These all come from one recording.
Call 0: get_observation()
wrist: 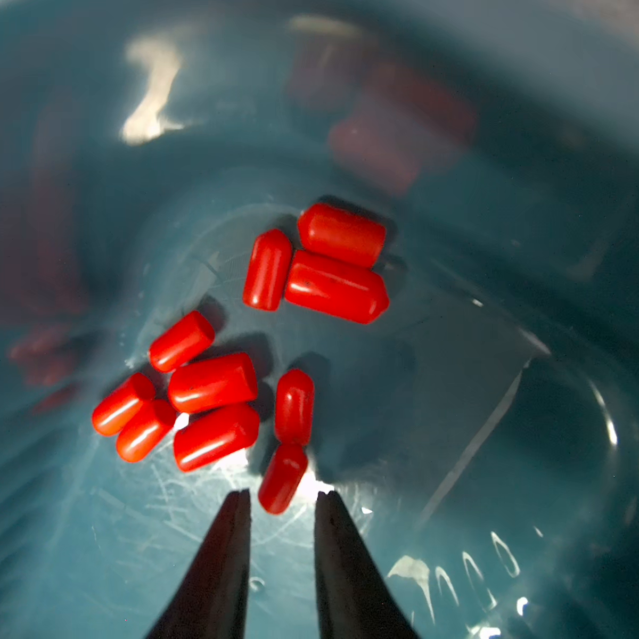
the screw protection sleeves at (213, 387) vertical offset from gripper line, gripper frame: Up 3.0 cm
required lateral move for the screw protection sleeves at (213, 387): Left
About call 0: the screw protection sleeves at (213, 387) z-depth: 9.3 cm
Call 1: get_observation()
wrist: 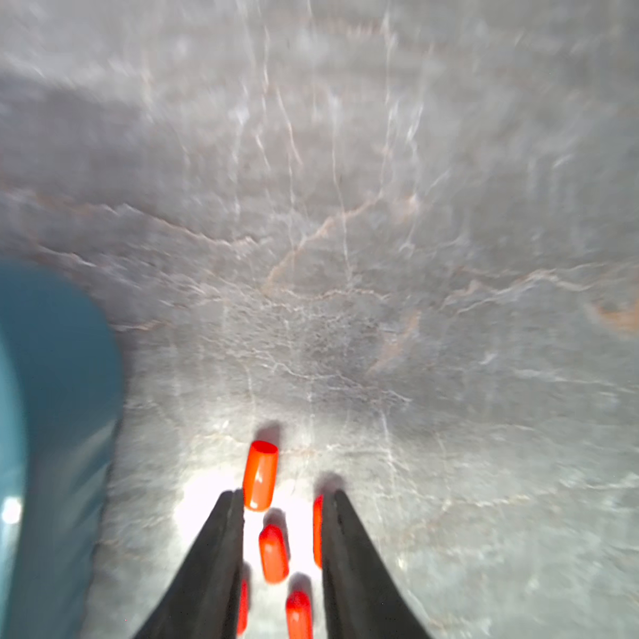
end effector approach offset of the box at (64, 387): 1.4 cm
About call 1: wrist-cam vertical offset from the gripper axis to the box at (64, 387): Up 2.9 cm
